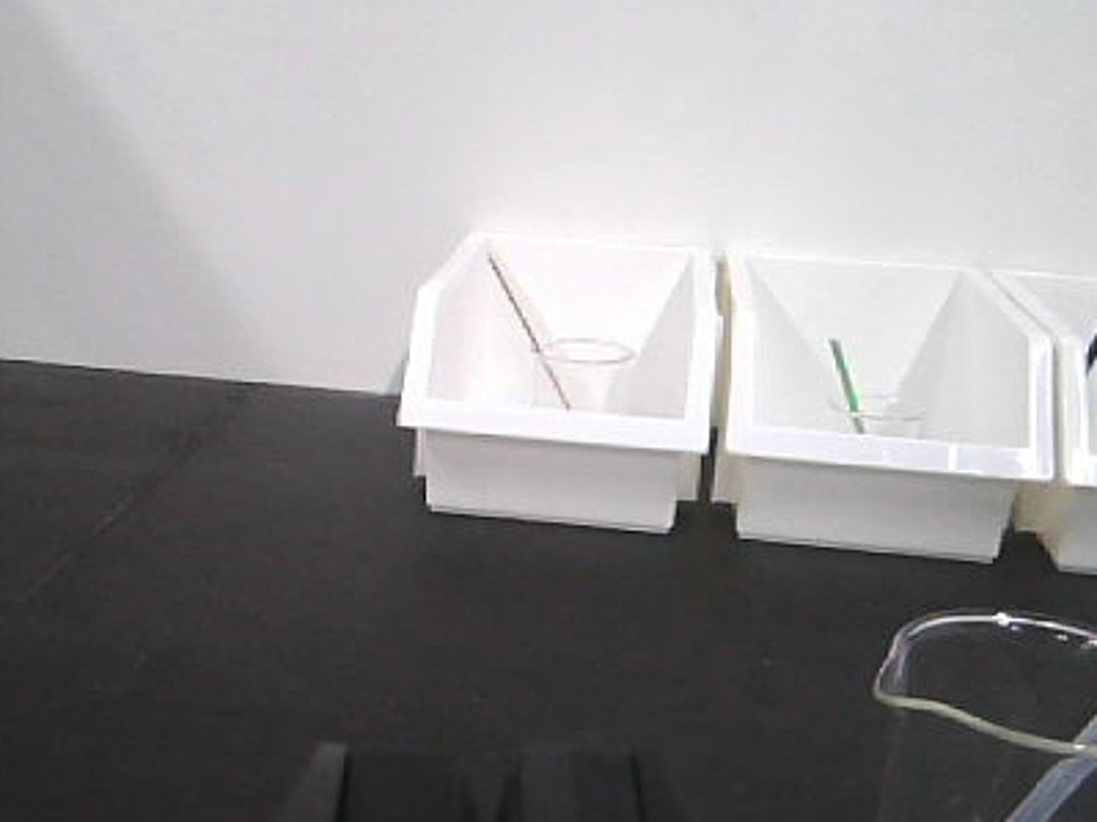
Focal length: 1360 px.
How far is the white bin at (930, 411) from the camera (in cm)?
64.2
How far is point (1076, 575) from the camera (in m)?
0.67
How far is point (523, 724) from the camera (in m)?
0.51
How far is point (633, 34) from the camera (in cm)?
81.6
